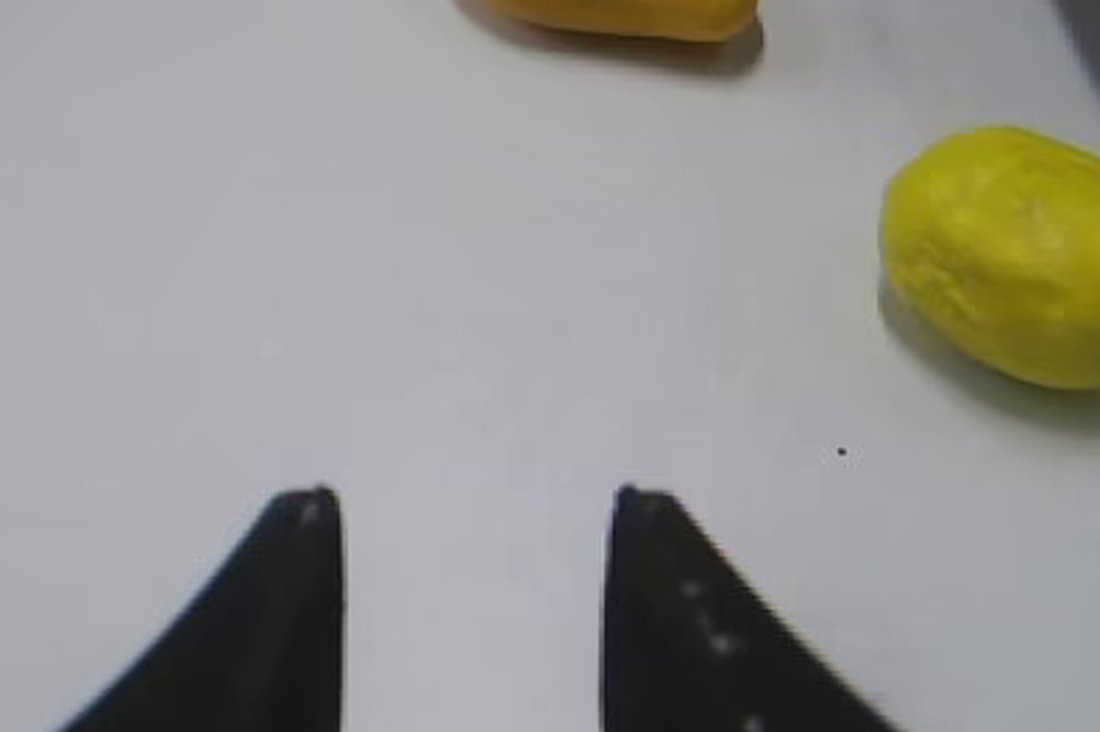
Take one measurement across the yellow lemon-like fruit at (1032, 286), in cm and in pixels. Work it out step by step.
Physical size ~ 5.9 cm
Endpoints: (991, 369), (1096, 157)
Size in pixels = sqrt((1096 - 991)**2 + (369 - 157)**2) = 237 px
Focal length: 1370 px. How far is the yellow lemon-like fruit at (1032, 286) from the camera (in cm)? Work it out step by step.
Depth = focal length * physical size / size in pixels = 1370 * 5.9 / 237 = 34.1 cm
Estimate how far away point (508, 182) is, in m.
0.421
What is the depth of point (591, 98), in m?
0.442
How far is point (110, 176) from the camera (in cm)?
43.5
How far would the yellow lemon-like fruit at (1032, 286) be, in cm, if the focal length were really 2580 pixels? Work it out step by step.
Depth = focal length * physical size / size in pixels = 2580 * 5.9 / 237 = 64.2 cm
